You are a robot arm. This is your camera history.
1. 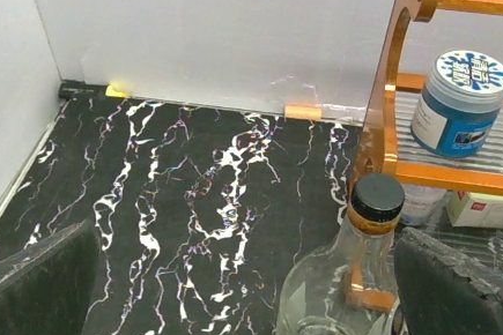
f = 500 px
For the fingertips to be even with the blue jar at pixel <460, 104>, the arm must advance 0.211 m.
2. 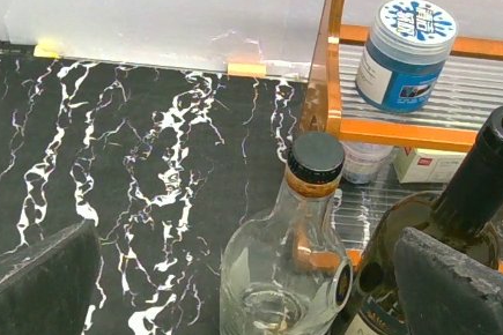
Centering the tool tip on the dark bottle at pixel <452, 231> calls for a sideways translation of 0.110 m to the right.
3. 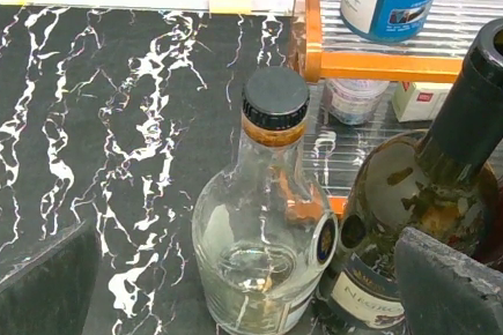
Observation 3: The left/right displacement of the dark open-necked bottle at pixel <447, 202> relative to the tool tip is 0.095 m to the right.
